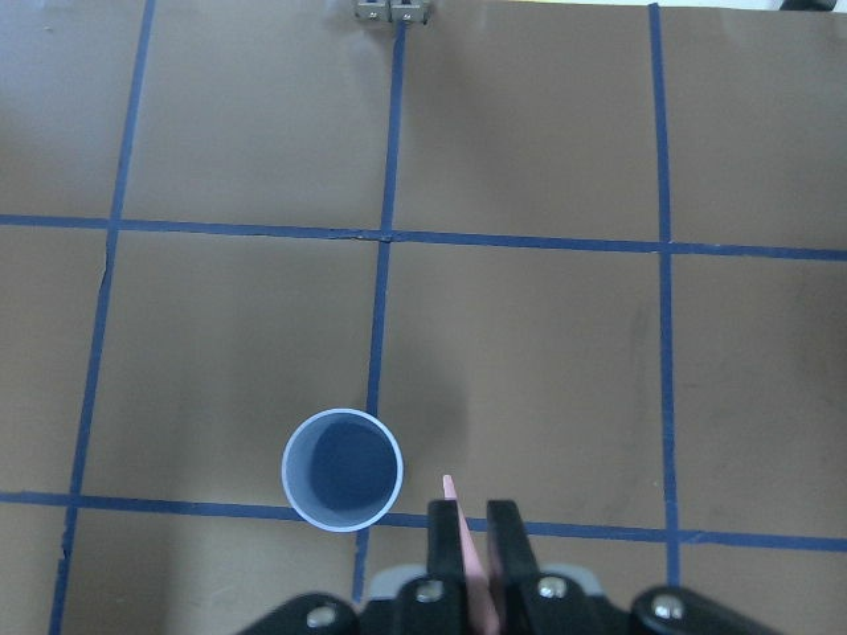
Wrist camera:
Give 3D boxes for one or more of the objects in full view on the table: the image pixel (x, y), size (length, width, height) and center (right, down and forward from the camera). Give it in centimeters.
- white cup: [342, 470], [7.9, 7.1, 9.6], [-5.6, 11.1, 45.8] cm

